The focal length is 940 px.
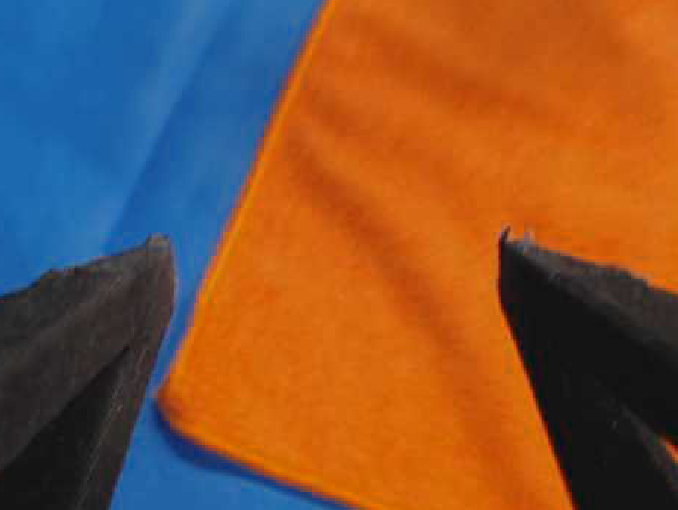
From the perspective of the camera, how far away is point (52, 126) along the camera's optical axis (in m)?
0.33

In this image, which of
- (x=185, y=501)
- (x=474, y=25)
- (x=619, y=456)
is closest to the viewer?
(x=619, y=456)

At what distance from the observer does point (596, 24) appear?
0.38 meters

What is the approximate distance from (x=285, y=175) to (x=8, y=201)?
0.10 metres

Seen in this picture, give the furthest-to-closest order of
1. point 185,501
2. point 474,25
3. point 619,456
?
point 474,25 → point 185,501 → point 619,456

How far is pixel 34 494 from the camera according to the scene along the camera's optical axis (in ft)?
0.37

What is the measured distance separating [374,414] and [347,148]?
9.8 cm

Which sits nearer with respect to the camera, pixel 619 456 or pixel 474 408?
pixel 619 456

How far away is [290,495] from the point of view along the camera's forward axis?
27.5 cm

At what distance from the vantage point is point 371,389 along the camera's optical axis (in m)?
0.29

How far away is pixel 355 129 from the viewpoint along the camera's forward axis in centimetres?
33.9

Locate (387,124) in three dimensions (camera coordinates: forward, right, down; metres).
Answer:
(0.341, 0.018, -0.047)

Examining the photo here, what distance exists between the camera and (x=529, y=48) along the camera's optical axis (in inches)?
14.40

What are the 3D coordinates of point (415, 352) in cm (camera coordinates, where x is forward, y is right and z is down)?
(30.0, 2.4, 3.1)

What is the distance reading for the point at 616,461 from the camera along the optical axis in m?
0.12

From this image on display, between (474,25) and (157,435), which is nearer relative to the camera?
(157,435)

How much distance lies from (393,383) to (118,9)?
0.603ft

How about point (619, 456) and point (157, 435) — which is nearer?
point (619, 456)

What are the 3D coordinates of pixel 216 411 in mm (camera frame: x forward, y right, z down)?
(284, -37, 47)

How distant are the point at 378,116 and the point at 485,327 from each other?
8.9cm

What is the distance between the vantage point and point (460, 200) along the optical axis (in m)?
0.33

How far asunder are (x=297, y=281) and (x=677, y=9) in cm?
19.9

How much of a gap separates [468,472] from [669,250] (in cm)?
10.6
